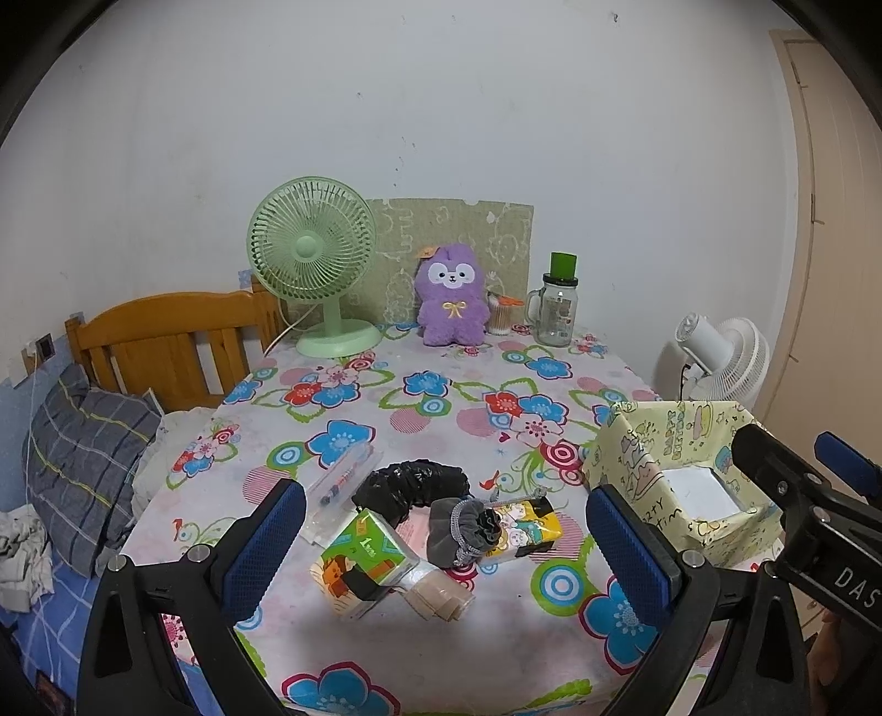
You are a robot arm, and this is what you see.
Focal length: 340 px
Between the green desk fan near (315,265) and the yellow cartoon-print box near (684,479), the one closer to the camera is the yellow cartoon-print box.
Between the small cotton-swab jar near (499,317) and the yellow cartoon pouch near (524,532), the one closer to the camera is the yellow cartoon pouch.
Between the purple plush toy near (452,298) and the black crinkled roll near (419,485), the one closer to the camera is the black crinkled roll.
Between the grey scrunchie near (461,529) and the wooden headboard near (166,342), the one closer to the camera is the grey scrunchie.
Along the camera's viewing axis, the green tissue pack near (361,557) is 7.9 in out.
